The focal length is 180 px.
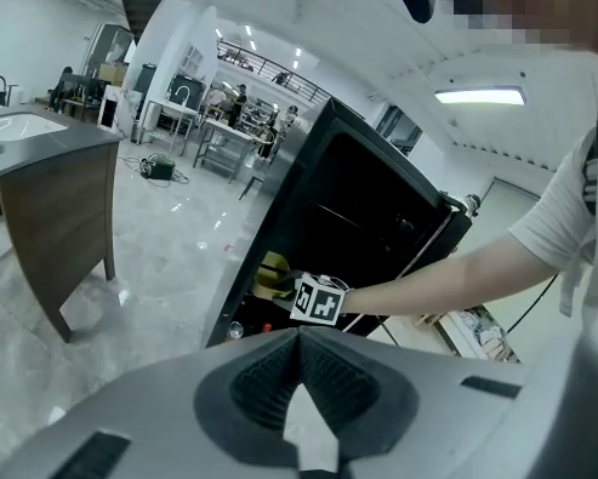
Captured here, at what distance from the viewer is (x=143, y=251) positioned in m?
1.040

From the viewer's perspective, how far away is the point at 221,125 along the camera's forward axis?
244.8cm

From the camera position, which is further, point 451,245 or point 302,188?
point 451,245

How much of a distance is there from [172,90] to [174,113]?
17.74 inches

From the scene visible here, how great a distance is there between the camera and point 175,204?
1.643 m

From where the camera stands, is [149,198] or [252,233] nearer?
[252,233]

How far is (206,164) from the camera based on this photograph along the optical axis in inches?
116.75

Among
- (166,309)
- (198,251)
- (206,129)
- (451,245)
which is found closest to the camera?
(451,245)

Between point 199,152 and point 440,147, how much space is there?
465.1 cm

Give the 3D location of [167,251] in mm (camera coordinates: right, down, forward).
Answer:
(-954, 91, 1168)

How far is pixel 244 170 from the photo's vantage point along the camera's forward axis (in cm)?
343.3

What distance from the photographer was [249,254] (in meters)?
0.349

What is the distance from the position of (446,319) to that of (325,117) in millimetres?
3454

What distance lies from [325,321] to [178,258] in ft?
4.089

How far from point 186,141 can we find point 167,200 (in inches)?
69.68

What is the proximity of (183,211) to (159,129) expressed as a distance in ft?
7.839

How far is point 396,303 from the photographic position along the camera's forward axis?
30.0 centimetres

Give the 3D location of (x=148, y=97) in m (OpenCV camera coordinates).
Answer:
(-2.406, -2.276, 1.967)

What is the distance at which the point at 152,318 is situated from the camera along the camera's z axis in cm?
77.1

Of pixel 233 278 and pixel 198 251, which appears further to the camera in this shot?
pixel 198 251

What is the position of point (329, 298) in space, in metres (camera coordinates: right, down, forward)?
(0.056, 0.111, 0.330)

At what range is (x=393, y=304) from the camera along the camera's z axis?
302mm

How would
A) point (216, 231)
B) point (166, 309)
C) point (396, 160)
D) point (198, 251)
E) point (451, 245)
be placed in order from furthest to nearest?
1. point (216, 231)
2. point (198, 251)
3. point (166, 309)
4. point (451, 245)
5. point (396, 160)
